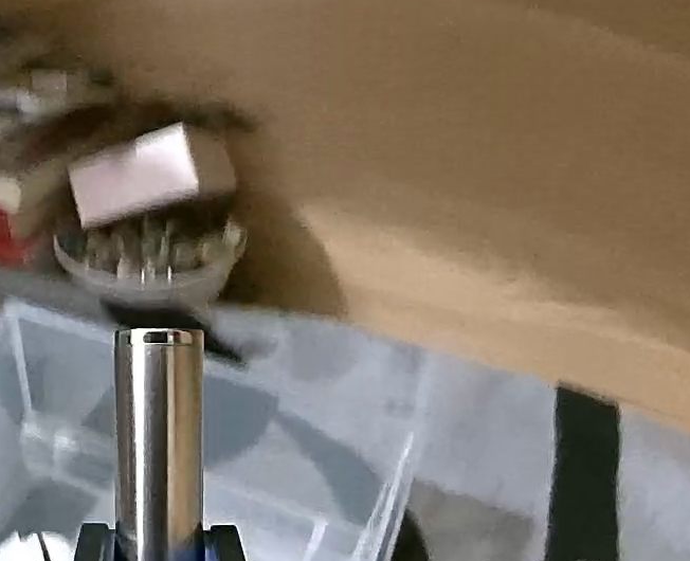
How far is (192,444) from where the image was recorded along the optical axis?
108 millimetres

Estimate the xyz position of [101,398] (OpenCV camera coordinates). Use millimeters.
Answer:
(-94, 45, 237)

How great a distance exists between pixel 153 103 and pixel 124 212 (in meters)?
0.07

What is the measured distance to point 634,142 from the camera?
0.33 metres

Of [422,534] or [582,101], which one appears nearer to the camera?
[422,534]

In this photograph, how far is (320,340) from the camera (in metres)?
0.36

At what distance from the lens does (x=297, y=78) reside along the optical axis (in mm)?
363

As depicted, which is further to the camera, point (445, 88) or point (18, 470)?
point (445, 88)

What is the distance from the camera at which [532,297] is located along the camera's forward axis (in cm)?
38.9

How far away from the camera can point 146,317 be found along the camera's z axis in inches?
12.86

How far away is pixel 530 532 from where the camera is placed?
27.8 centimetres

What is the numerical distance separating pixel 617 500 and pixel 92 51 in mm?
394

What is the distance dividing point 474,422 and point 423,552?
8.7cm

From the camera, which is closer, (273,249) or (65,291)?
(65,291)

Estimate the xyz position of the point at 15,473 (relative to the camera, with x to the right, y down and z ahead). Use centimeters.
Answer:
(-13.7, 8.0, 24.1)

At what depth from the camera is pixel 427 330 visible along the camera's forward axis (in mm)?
415

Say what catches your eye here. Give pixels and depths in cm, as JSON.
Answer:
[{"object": "slim metal cylinder", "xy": [158, 448], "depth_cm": 10.5}]

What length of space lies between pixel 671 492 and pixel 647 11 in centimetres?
24.4
